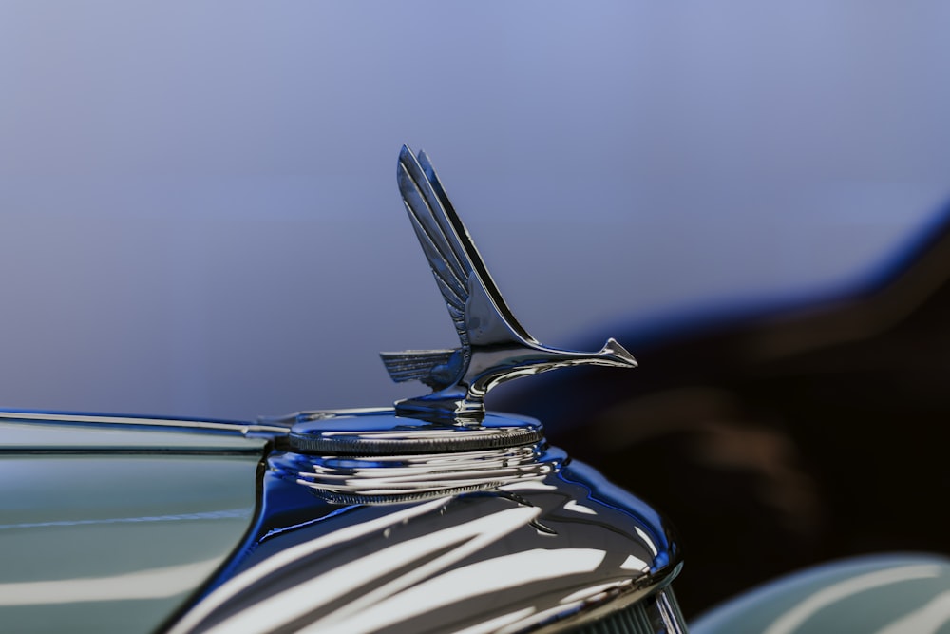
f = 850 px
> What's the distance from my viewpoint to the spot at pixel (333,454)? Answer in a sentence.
In this image, the depth of the spot at pixel (333,454) is roughly 11.9 inches.
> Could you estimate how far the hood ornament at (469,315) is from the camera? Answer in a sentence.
The hood ornament at (469,315) has a depth from the camera of 13.3 inches.
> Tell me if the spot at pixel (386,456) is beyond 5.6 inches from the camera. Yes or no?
yes
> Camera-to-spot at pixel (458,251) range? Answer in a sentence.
The scene depth at the spot at pixel (458,251) is 13.6 inches.
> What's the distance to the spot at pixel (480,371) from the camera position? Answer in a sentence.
Relative to the camera, the spot at pixel (480,371) sits at a depth of 13.4 inches.
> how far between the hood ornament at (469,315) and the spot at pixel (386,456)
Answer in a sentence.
The distance of the hood ornament at (469,315) from the spot at pixel (386,456) is about 2.8 inches.
